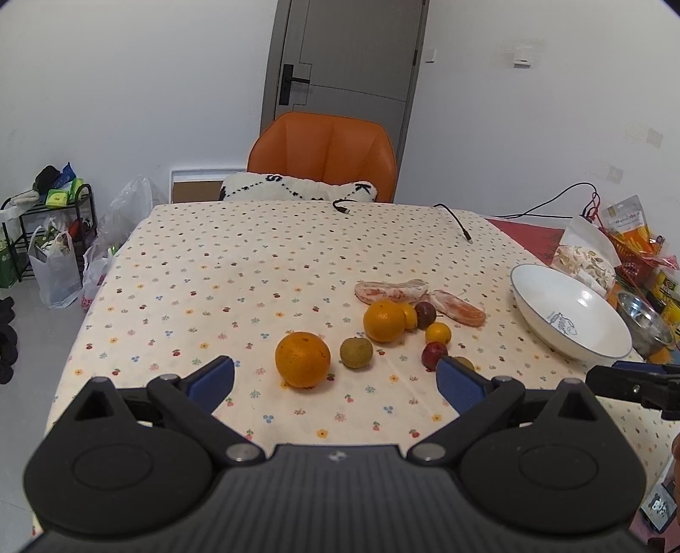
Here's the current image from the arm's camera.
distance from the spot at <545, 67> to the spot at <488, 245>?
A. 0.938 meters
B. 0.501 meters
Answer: A
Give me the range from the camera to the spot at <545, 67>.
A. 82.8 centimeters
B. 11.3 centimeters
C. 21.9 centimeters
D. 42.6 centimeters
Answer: A
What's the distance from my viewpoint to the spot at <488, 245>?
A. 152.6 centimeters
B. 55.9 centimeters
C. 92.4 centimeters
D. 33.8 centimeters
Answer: B
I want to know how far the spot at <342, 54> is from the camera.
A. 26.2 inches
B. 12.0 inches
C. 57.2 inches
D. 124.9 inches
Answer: C
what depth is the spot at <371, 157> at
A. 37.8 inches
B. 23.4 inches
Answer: A
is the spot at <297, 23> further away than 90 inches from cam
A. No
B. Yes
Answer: A
